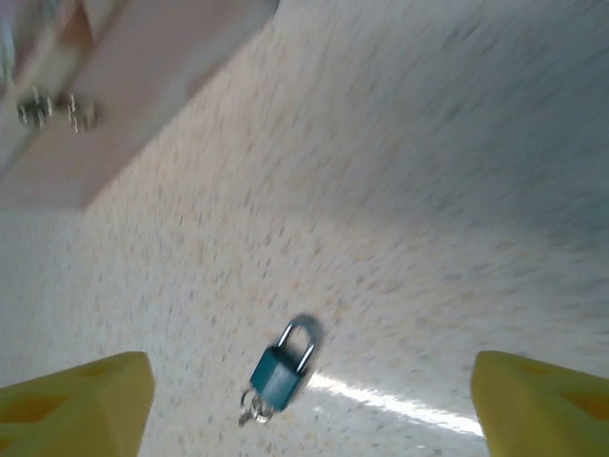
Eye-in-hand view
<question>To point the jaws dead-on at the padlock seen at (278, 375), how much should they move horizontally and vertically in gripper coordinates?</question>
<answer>You'd move 16 millimeters left and 78 millimeters down.</answer>
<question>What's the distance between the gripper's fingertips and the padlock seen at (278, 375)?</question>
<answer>I'd put it at 106 millimeters.</answer>
